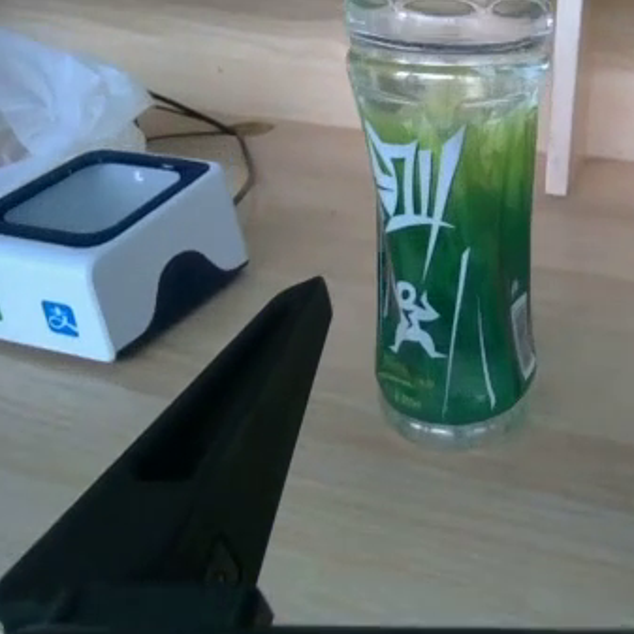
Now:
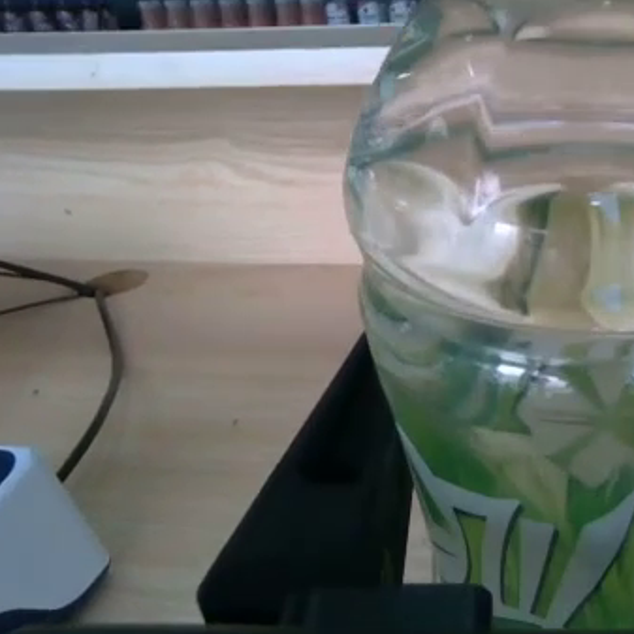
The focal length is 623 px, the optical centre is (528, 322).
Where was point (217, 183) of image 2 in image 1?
[338, 57]
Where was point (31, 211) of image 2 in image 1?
[195, 67]
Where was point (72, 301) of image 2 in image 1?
[219, 136]
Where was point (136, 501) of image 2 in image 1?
[263, 244]
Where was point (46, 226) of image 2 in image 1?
[204, 81]
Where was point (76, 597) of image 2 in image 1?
[230, 268]
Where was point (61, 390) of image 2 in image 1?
hidden
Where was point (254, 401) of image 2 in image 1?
[348, 204]
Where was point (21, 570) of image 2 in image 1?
[204, 237]
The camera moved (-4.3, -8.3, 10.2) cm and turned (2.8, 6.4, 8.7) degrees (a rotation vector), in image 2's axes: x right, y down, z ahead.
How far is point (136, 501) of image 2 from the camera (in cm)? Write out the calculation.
Same point in image 1: (263, 244)
Lens distortion: small
Without the rotation = (263, 244) rotated by (-2.8, -6.4, -8.7) degrees = (171, 320)
Parallax in y = 320 − 501 = -181 px
Pixels from centre = 320 − 322 = -2 px
Depth = (focal length × move down − pixels from centre × move ahead) ÷ parallax = (623 × (-8.3) − (-2) × 10.2) ÷ (-181) = (-5170.9 − (-20.4)) ÷ (-181) = -5150.5 ÷ (-181) = 28.5 cm
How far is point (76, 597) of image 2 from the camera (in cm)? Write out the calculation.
Same point in image 1: (230, 268)
Lens distortion: small
Without the rotation = (230, 268) rotated by (-2.8, -6.4, -8.7) degrees = (137, 350)
Parallax in y = 350 − 597 = -247 px
Pixels from centre = 350 − 322 = 28 px
Depth = (focal length × move down − pixels from centre × move ahead) ÷ parallax = (623 × (-8.3) − 28 × 10.2) ÷ (-247) = (-5170.9 − 285.6) ÷ (-247) = -5456.5 ÷ (-247) = 22.1 cm
